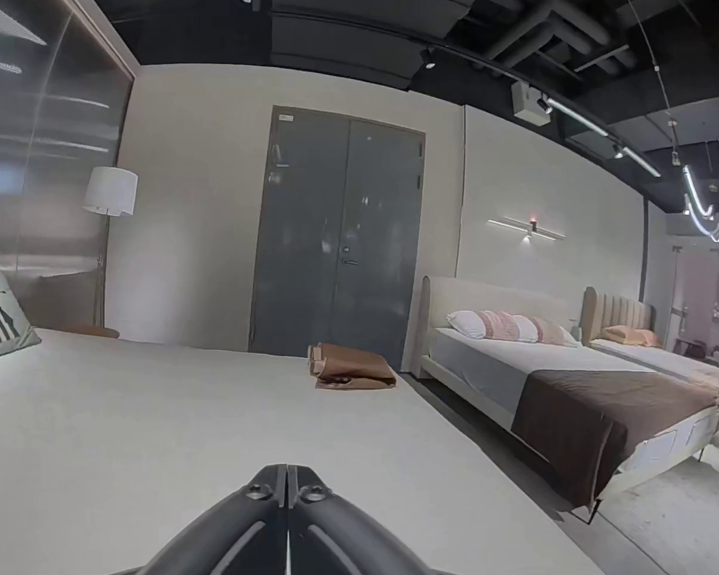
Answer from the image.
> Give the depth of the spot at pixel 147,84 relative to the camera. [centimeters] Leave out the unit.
242.1
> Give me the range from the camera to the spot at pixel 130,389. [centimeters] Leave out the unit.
72.5
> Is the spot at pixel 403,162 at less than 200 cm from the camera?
No.
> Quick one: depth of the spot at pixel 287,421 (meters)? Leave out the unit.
0.746
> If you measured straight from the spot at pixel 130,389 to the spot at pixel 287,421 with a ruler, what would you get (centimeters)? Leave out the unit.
44.1
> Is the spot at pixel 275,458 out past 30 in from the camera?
No.
